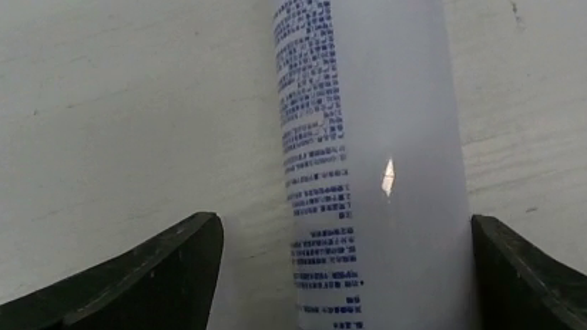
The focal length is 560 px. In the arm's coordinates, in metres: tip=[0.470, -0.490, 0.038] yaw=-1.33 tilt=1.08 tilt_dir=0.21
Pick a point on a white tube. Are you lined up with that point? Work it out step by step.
White tube: at (375, 169)
Spot straight below the gripper: (342, 227)
Error right in the picture ~ 0.007 m
Error up in the picture ~ 0.009 m
Picture right, in the arm's axes = (cos(yaw), sin(yaw)) = (cos(-1.33), sin(-1.33)) = (0.238, -0.971)
Picture up, in the arm's axes = (-sin(yaw), cos(yaw)) = (0.971, 0.238)
Move = error right * picture right + error up * picture up = 0.007 * (0.238, -0.971) + 0.009 * (0.971, 0.238) = (0.010, -0.005) m
Goal = tip + move = (0.470, -0.490) + (0.010, -0.005) = (0.480, -0.495) m
Length of the move = sqrt(0.010**2 + (-0.005)**2) = 0.011 m
Lined up (within 0.02 m)? 0.011 < 0.02, so yes
